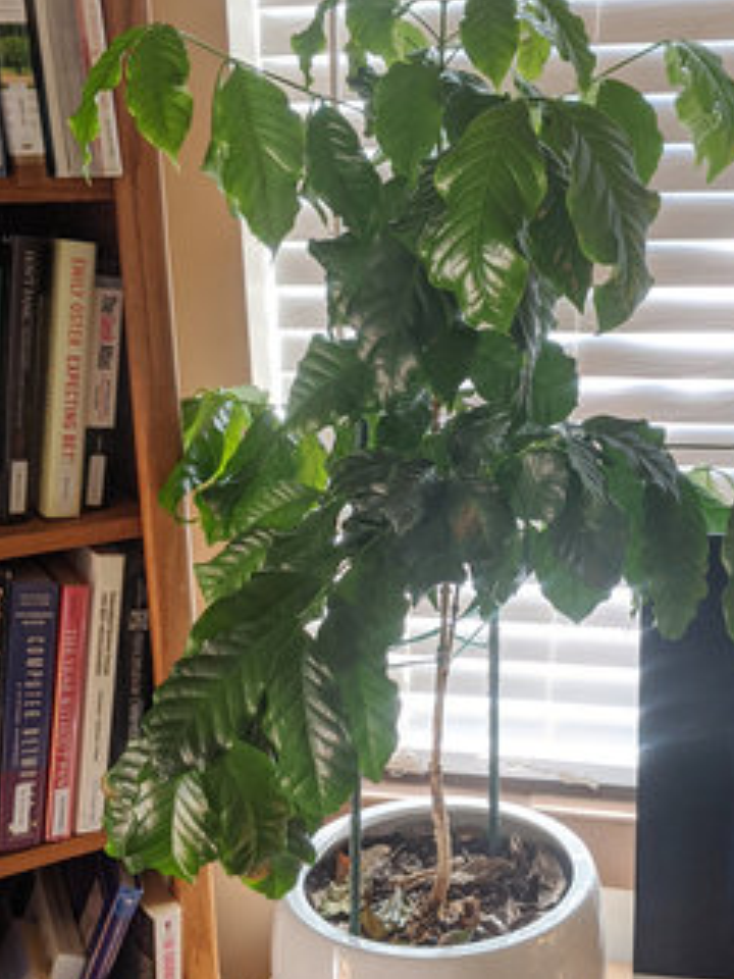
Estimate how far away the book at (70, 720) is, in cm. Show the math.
Edges: (70, 569), (61, 841)
Actual size ≈ 24.4 cm
Size in pixels = √((70 − 61)² + (841 − 569)²) = 272 px
Focal length ≈ 1240 px
Depth = focal length × actual size / size in pixels = 1240 × 24.4 / 272 = 111.2 cm
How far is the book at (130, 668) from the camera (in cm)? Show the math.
Edges: (133, 547), (117, 760)
Actual size ≈ 19.8 cm
Size in pixels = √((133 − 117)² + (760 − 547)²) = 214 px
Depth = focal length × actual size / size in pixels = 1240 × 19.8 / 214 = 114.7 cm
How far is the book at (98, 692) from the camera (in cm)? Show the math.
Edges: (101, 551), (98, 831)
Actual size ≈ 25.3 cm
Size in pixels = √((101 − 98)² + (831 − 551)²) = 280 px
Depth = focal length × actual size / size in pixels = 1240 × 25.3 / 280 = 112.0 cm
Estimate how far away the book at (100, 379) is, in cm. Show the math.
Edges: (110, 276), (96, 510)
Actual size ≈ 20.7 cm
Size in pixels = √((110 − 96)² + (510 − 276)²) = 234 px
Depth = focal length × actual size / size in pixels = 1240 × 20.7 / 234 = 109.7 cm
